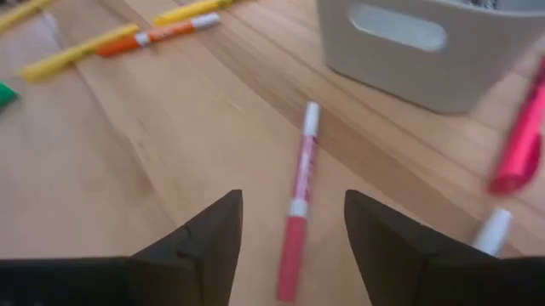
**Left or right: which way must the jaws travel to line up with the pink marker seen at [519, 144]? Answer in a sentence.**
It's right for the pink marker seen at [519, 144].

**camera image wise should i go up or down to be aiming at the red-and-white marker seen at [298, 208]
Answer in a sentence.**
Move the hand down.

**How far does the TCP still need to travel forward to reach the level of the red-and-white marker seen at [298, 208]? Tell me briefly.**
Still 5.1 centimetres.

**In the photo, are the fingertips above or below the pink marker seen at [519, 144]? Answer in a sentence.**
The fingertips appear below the pink marker seen at [519, 144] in the photo.

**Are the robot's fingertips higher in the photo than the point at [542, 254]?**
Yes.

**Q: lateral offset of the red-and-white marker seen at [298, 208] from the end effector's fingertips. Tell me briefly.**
Around 0.6 centimetres right.

